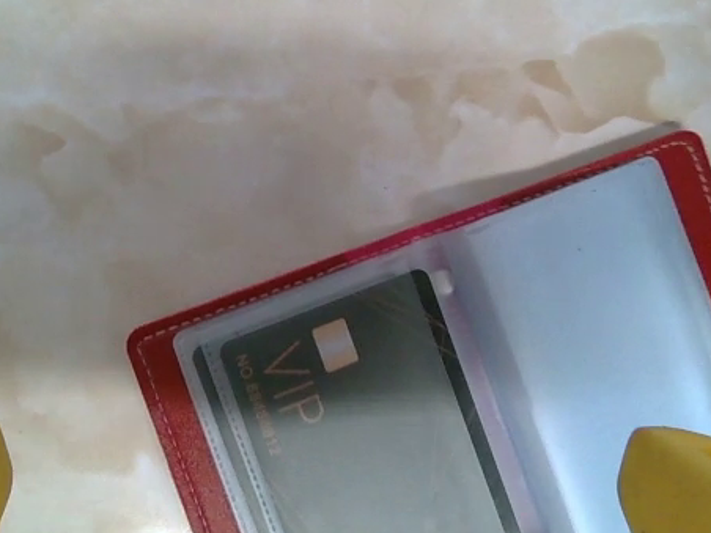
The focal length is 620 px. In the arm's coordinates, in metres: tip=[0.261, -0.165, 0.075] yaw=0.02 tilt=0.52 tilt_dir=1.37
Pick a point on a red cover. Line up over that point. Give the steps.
Red cover: at (681, 156)
Where the gripper would land: (286, 385)
Gap right in the image ≈ 0.105 m
Gap up in the image ≈ 0.057 m
Image right, in the arm's axes = (cos(yaw), sin(yaw)) = (cos(0.02), sin(0.02)) = (1.000, 0.020)
Image up, in the arm's axes = (-sin(yaw), cos(yaw)) = (-0.020, 1.000)
Move = gap right · image right + gap up · image up = 0.105 · (1.000, 0.020) + 0.057 · (-0.020, 1.000) = (0.104, 0.059) m
New position = tip + move = (0.261, -0.165) + (0.104, 0.059) = (0.365, -0.106) m
Distance to move = √(0.104² + 0.059²) = 0.120 m
Lined up already (within 0.02 m)? 0.120 ≥ 0.02, so no
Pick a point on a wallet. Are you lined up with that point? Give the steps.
Wallet: at (401, 419)
Where the gripper would land: (286, 385)
Gap right in the image ≈ 0.028 m
Gap up in the image ≈ -0.009 m
Image right, in the arm's axes = (cos(yaw), sin(yaw)) = (cos(0.02), sin(0.02)) = (1.000, 0.020)
Image up, in the arm's axes = (-sin(yaw), cos(yaw)) = (-0.020, 1.000)
Move = gap right · image right + gap up · image up = 0.028 · (1.000, 0.020) + (-0.009) · (-0.020, 1.000) = (0.028, -0.008) m
New position = tip + move = (0.261, -0.165) + (0.028, -0.008) = (0.289, -0.173) m
Distance to move = √(0.028² + (-0.008)²) = 0.029 m
Lined up (within 0.02 m)? 0.029 ≥ 0.02, so no
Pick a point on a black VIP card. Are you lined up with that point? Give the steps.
Black VIP card: at (387, 505)
Where the gripper would land: (286, 385)
Gap right in the image ≈ 0.024 m
Gap up in the image ≈ -0.028 m
Image right, in the arm's axes = (cos(yaw), sin(yaw)) = (cos(0.02), sin(0.02)) = (1.000, 0.020)
Image up, in the arm's axes = (-sin(yaw), cos(yaw)) = (-0.020, 1.000)
Move = gap right · image right + gap up · image up = 0.024 · (1.000, 0.020) + (-0.028) · (-0.020, 1.000) = (0.025, -0.028) m
New position = tip + move = (0.261, -0.165) + (0.025, -0.028) = (0.286, -0.193) m
Distance to move = √(0.025² + (-0.028)²) = 0.038 m
Lined up (within 0.02 m)? 0.038 ≥ 0.02, so no
